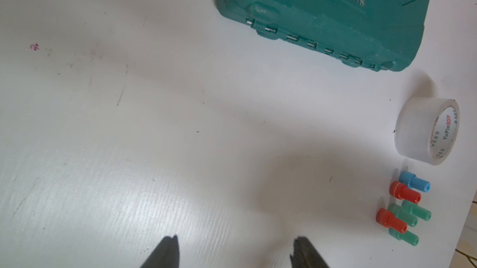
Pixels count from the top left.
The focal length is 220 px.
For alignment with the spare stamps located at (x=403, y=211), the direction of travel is right.
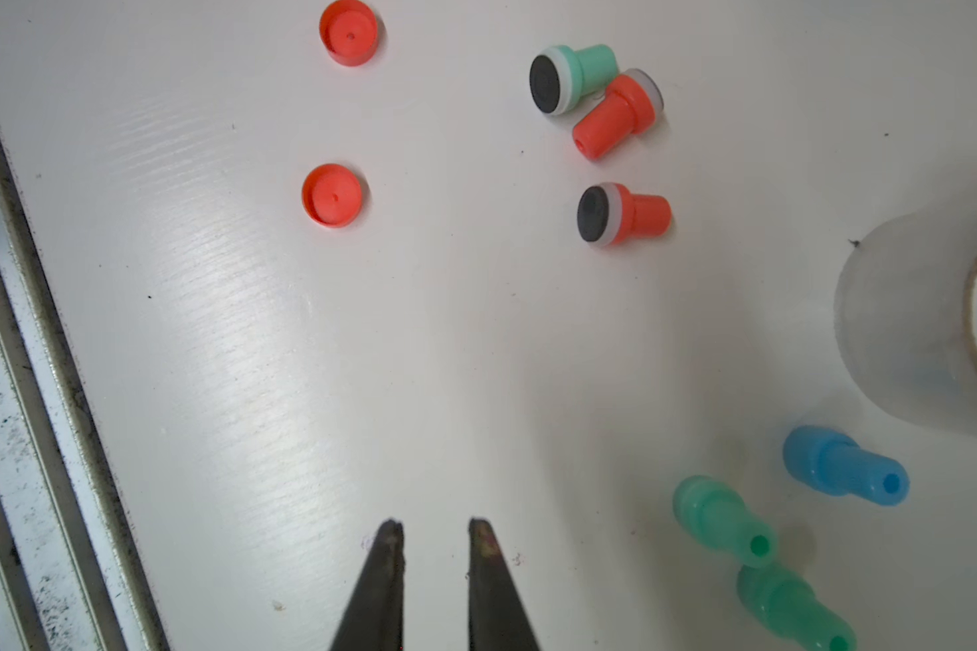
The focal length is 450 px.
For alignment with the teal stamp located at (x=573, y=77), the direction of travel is right.
